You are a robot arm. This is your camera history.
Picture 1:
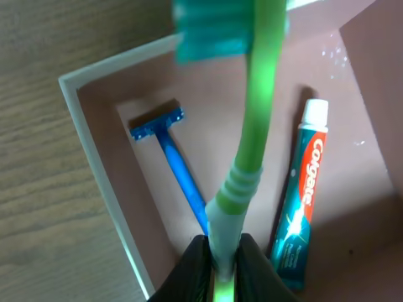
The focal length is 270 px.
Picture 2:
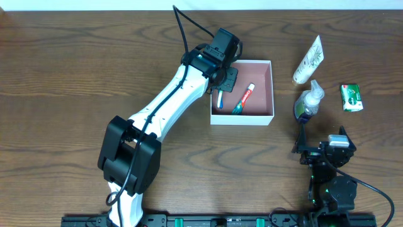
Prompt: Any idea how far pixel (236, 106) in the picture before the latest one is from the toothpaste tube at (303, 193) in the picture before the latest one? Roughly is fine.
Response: Approximately 0.08 metres.

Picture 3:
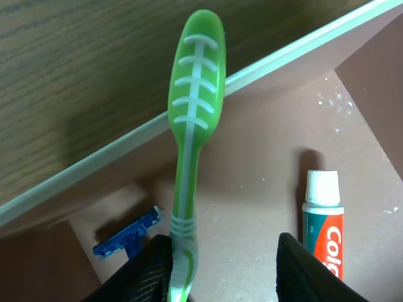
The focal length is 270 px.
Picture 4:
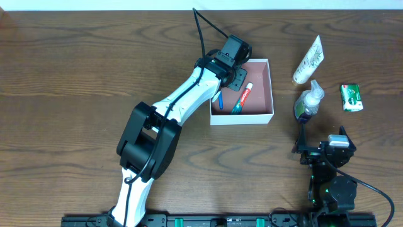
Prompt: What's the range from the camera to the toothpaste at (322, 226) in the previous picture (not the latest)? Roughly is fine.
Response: Approximately 0.14 metres.

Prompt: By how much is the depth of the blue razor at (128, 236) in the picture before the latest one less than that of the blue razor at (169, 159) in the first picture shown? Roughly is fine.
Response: 0.05 metres.

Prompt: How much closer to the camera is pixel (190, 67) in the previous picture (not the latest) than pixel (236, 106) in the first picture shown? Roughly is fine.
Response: 0.13 metres.

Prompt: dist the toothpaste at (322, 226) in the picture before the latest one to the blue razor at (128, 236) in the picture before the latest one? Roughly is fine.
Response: Approximately 0.10 metres.

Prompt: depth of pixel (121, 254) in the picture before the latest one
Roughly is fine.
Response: Approximately 0.16 metres.

